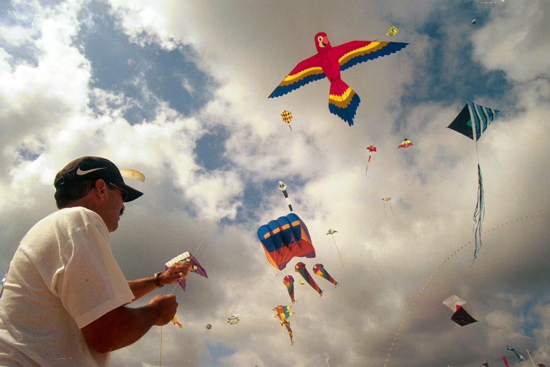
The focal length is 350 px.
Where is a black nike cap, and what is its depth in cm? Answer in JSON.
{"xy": [94, 173], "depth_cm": 124.9}
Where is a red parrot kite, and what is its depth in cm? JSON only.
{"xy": [332, 70], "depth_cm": 441.8}
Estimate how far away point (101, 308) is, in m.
1.01
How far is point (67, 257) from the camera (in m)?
1.03
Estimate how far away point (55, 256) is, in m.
1.04
